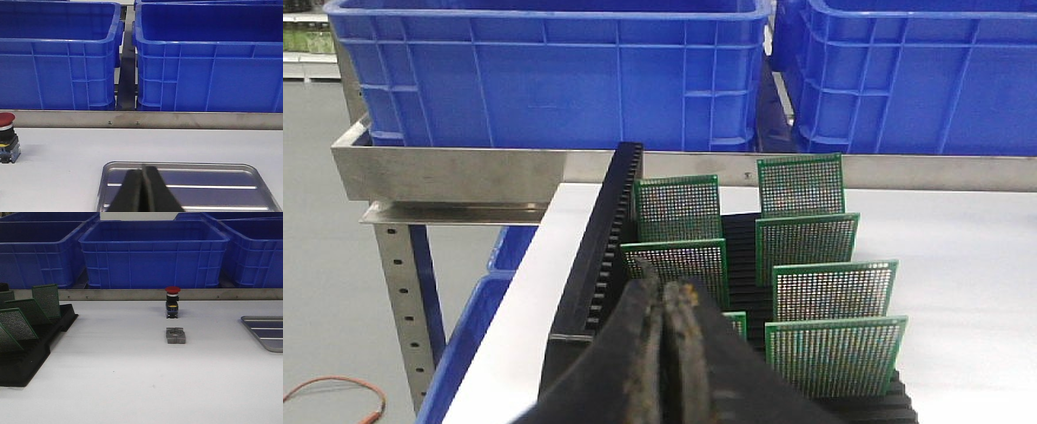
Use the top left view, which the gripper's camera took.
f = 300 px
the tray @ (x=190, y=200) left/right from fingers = Right 6.8 cm.
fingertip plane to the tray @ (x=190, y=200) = 23.9 cm.
